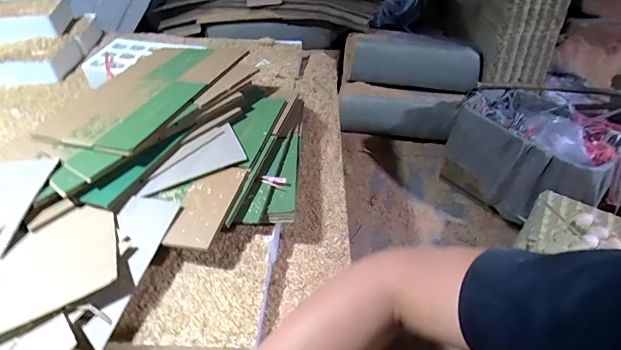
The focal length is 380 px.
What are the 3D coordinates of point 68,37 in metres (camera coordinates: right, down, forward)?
(-0.752, -0.428, 1.174)

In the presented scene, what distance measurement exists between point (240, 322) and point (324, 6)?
207.3cm

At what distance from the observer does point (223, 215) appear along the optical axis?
24.17 inches

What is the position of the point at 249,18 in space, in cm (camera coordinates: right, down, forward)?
(-35.5, -90.4, 218.6)

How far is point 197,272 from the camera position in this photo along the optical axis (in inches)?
24.10

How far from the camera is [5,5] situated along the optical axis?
1.124 m

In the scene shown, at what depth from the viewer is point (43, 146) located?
733 mm

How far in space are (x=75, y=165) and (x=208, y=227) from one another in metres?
0.282

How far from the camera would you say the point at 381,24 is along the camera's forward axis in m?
2.690

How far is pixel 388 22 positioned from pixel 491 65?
0.762 m

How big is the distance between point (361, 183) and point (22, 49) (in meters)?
1.629

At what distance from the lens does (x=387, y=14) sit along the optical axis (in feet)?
8.302

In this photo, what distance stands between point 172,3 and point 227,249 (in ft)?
6.389

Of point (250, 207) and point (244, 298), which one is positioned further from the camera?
point (250, 207)

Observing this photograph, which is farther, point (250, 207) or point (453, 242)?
point (453, 242)

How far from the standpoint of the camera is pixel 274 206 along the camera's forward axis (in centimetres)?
70.7

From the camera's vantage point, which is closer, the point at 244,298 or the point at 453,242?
the point at 244,298

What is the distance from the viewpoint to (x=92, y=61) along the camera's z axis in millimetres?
1043

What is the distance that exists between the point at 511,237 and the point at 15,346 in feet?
6.280

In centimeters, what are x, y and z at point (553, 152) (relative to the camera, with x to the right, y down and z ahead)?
(105.5, -9.6, 164.1)

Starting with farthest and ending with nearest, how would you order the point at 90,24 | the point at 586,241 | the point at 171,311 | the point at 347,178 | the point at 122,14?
the point at 347,178 → the point at 122,14 → the point at 90,24 → the point at 586,241 → the point at 171,311

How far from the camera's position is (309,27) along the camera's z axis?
2.334 metres

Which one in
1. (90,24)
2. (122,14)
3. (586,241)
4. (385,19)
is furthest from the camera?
(385,19)
